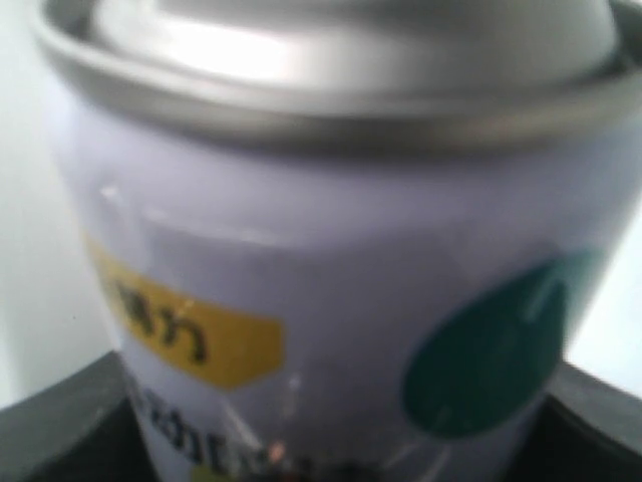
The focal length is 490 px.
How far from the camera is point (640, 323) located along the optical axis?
17.2 centimetres

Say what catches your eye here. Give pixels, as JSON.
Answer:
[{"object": "spray can", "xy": [331, 252]}]
